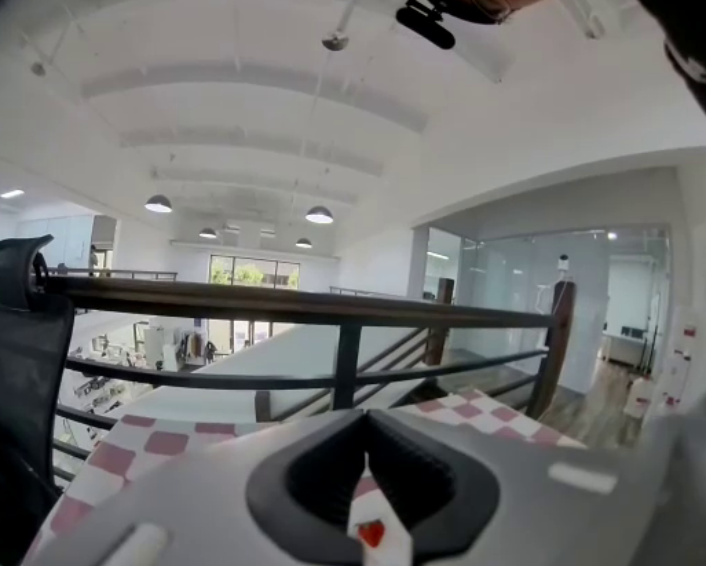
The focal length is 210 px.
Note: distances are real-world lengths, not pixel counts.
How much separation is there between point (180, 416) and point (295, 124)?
4.016m

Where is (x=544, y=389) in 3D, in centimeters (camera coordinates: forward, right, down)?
(105.7, 140.0, 73.6)

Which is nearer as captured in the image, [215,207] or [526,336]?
[526,336]

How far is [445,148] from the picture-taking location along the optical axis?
235.7 centimetres

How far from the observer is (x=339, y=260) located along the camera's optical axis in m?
5.438

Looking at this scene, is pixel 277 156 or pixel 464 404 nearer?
pixel 464 404

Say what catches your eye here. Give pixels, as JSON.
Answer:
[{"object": "plate", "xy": [386, 561]}]

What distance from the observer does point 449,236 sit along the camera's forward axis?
12.808ft

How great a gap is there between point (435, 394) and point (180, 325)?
6.400 metres

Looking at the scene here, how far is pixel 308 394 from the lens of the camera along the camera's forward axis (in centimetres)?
190.4

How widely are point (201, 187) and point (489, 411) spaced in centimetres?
594.9

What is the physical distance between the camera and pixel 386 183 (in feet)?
12.644

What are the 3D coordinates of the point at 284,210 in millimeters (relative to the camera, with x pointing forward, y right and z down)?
(5304, -1814, -1956)

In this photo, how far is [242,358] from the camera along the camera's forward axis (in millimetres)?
1624

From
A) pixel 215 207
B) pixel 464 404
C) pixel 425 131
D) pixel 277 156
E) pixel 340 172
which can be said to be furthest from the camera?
pixel 215 207

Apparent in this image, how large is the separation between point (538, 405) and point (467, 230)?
3.329 m

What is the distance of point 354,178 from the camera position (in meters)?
4.121

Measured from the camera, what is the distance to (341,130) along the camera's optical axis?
2.999 metres
